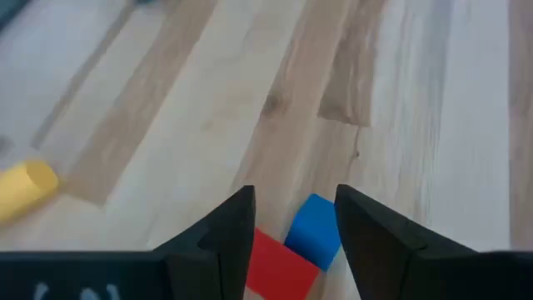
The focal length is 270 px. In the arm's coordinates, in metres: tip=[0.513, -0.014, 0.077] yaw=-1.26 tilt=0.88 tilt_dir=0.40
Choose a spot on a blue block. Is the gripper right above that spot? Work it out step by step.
Blue block: pixel (313, 238)
Where the gripper would land: (299, 232)
Gap right in the picture: about 0.008 m
Gap up in the picture: about -0.004 m
Picture right, in the arm's axes = (cos(yaw), sin(yaw)) = (cos(-1.26), sin(-1.26)) = (0.306, -0.952)
Picture up, in the arm's axes = (-sin(yaw), cos(yaw)) = (0.952, 0.306)
Move = gap right * picture right + gap up * picture up = 0.008 * (0.306, -0.952) + (-0.004) * (0.952, 0.306) = (-0.001, -0.009) m
Target = tip + move = (0.513, -0.014) + (-0.001, -0.009) = (0.512, -0.023) m
Length of the move = sqrt((-0.001)^2 + (-0.009)^2) = 0.009 m
Lined up (within 0.02 m)? 0.009 < 0.02, so yes
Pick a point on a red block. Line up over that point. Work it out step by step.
Red block: pixel (281, 274)
Where the gripper would land: (299, 232)
Gap right in the picture: about -0.011 m
Gap up in the picture: about -0.023 m
Picture right, in the arm's axes = (cos(yaw), sin(yaw)) = (cos(-1.26), sin(-1.26)) = (0.306, -0.952)
Picture up, in the arm's axes = (-sin(yaw), cos(yaw)) = (0.952, 0.306)
Move = gap right * picture right + gap up * picture up = -0.011 * (0.306, -0.952) + (-0.023) * (0.952, 0.306) = (-0.025, 0.003) m
Target = tip + move = (0.513, -0.014) + (-0.025, 0.003) = (0.488, -0.011) m
Length of the move = sqrt((-0.025)^2 + 0.003^2) = 0.025 m
Lined up before the move (within 0.02 m)? 0.025 >= 0.02, so no
